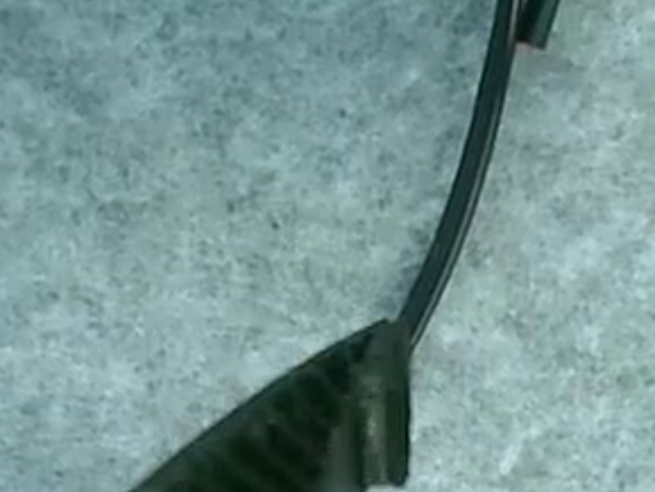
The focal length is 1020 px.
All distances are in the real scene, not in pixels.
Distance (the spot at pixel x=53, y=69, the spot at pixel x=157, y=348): 1.9 in
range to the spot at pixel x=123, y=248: 6.8 in
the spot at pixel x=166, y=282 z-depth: 6.8 in
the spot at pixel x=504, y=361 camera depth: 6.7 in
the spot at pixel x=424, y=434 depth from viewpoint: 6.9 in
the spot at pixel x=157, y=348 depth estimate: 7.0 in
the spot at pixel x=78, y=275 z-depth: 6.9 in
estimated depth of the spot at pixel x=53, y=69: 6.6 in
